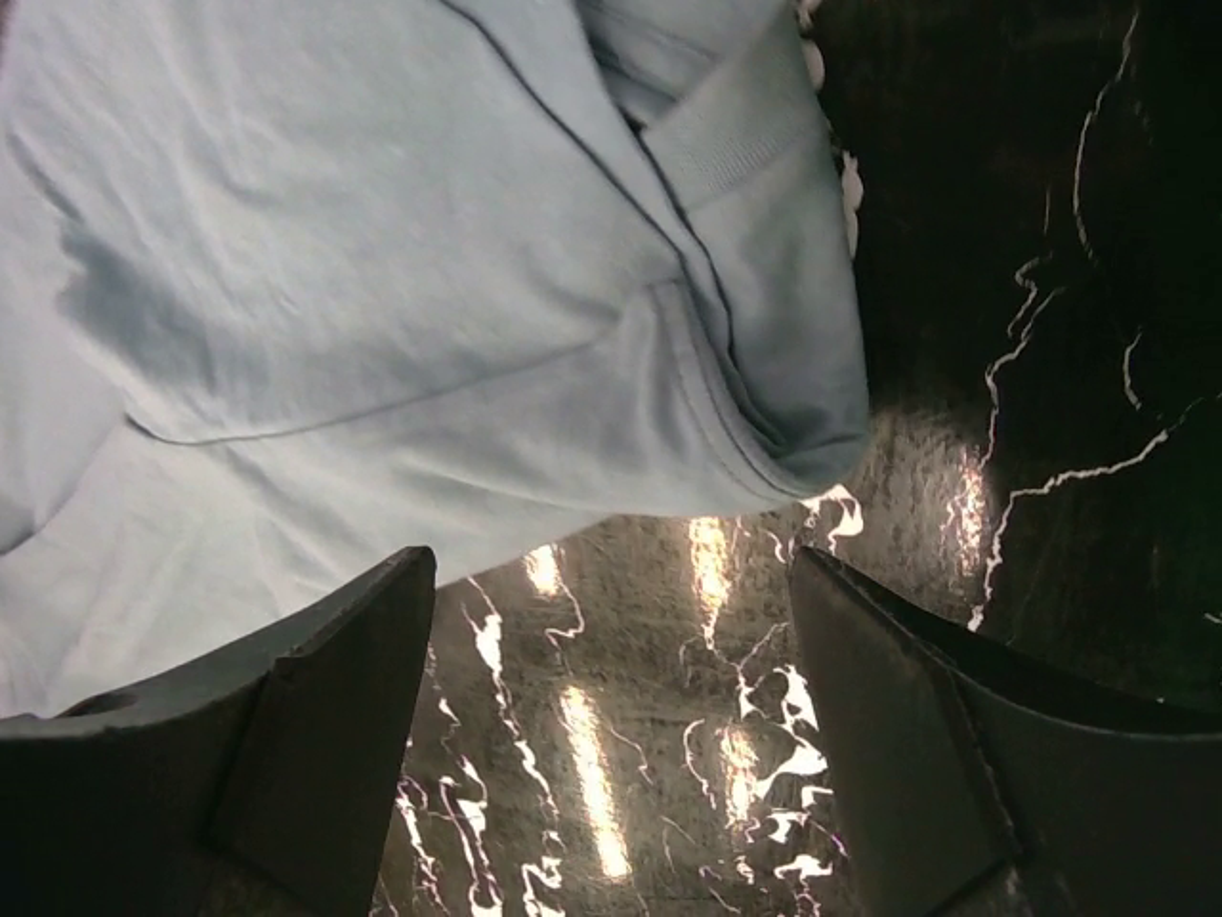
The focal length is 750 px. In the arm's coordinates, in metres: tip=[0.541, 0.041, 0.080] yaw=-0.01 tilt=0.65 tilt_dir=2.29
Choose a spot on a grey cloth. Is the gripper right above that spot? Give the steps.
Grey cloth: at (358, 285)
Spot straight below the gripper: (669, 505)
Offset right in the picture ≈ -0.115 m
Offset up in the picture ≈ 0.039 m
Picture right, in the arm's axes = (cos(yaw), sin(yaw)) = (cos(-0.01), sin(-0.01)) = (1.000, -0.010)
Picture up, in the arm's axes = (-sin(yaw), cos(yaw)) = (0.010, 1.000)
Move = offset right * picture right + offset up * picture up = -0.115 * (1.000, -0.010) + 0.039 * (0.010, 1.000) = (-0.115, 0.040) m
Target = tip + move = (0.541, 0.041) + (-0.115, 0.040) = (0.426, 0.081) m
Distance to move = sqrt((-0.115)^2 + 0.040^2) = 0.122 m
Lined up (within 0.02 m)? 0.122 >= 0.02, so no
